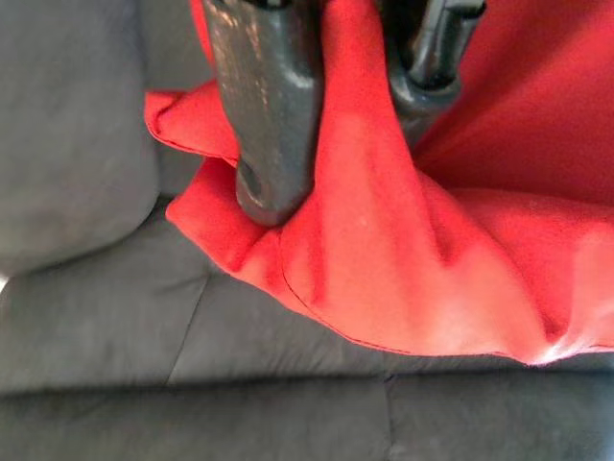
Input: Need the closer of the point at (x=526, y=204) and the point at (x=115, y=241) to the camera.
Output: point at (x=526, y=204)
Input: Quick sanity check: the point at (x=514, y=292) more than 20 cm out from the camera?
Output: No
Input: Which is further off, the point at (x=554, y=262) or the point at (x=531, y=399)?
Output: point at (x=531, y=399)
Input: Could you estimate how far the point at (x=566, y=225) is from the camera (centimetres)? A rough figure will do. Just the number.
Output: 9
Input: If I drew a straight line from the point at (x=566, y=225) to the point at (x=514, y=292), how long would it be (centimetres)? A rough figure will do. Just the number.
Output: 2
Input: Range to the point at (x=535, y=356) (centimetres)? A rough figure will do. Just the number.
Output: 9
